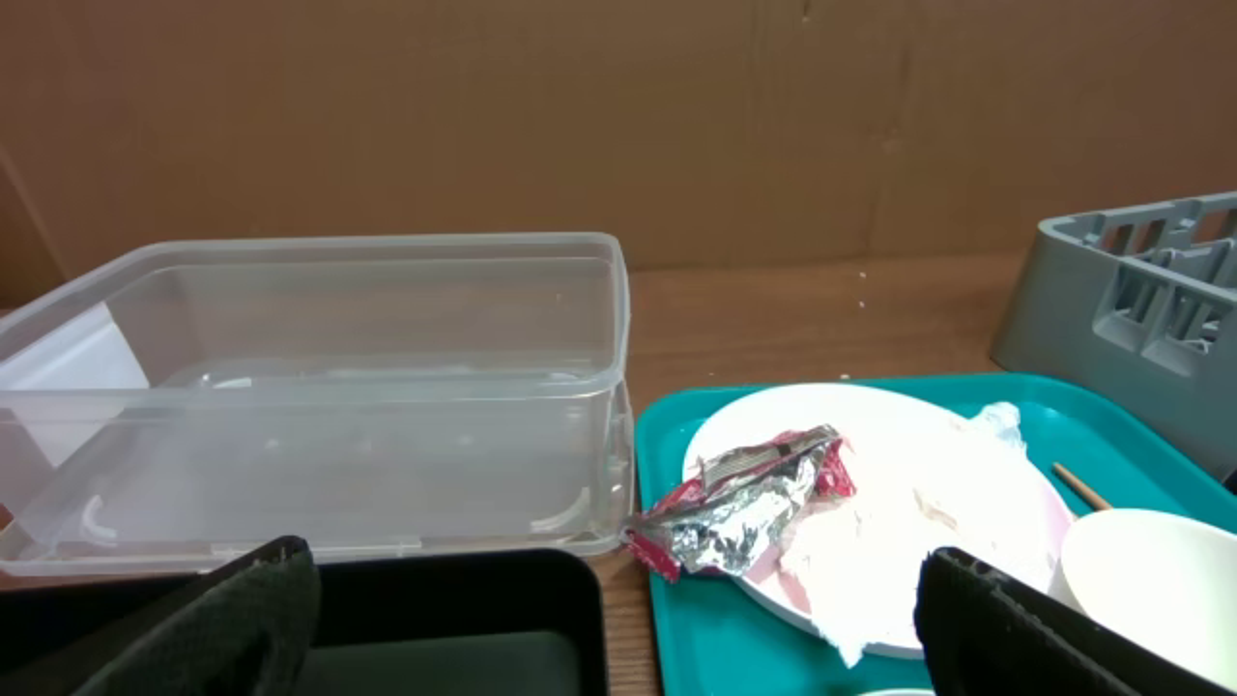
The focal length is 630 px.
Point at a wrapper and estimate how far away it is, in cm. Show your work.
Pixel: (723, 515)
Opposite edges: (711, 461), (773, 545)
Apparent size = √((773 - 711)² + (545 - 461)²) = 104 px
Real size ≈ 4.4 cm
Distance from the camera = focal length · real size / apparent size = 630 · 4.4 / 104 = 26.7 cm
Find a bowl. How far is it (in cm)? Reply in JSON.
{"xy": [1145, 577], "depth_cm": 19.3}
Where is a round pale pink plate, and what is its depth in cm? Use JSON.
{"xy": [874, 414], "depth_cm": 37.9}
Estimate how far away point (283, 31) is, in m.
0.489
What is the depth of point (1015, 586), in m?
0.077
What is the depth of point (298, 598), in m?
0.090
